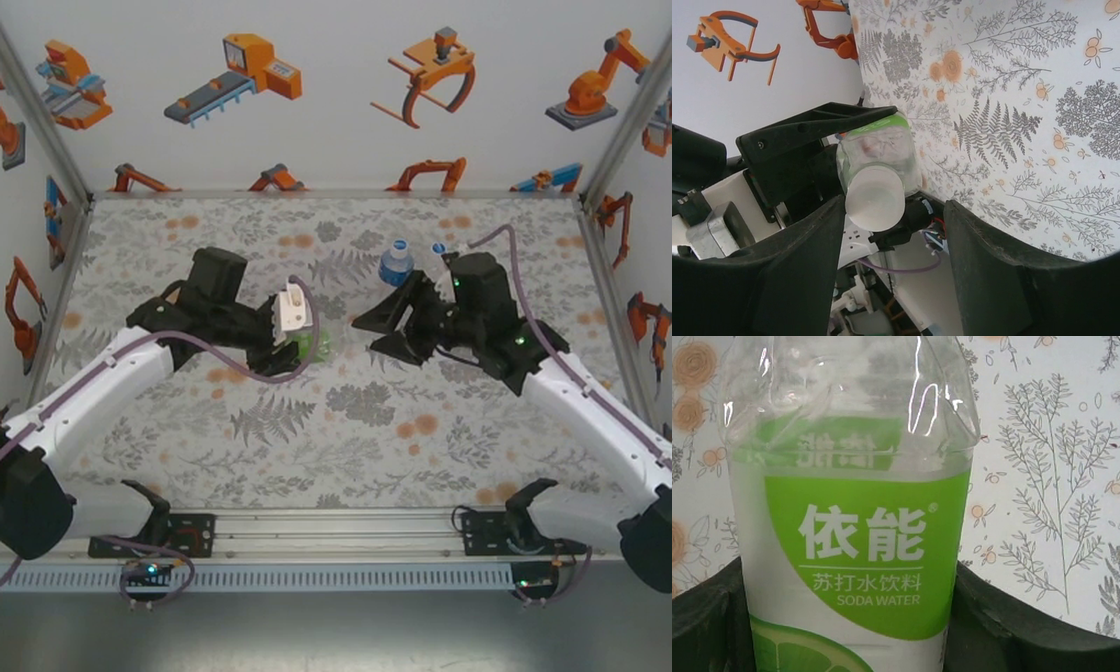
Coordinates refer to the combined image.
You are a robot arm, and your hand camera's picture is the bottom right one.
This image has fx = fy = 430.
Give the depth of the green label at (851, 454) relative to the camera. around 8.3 centimeters
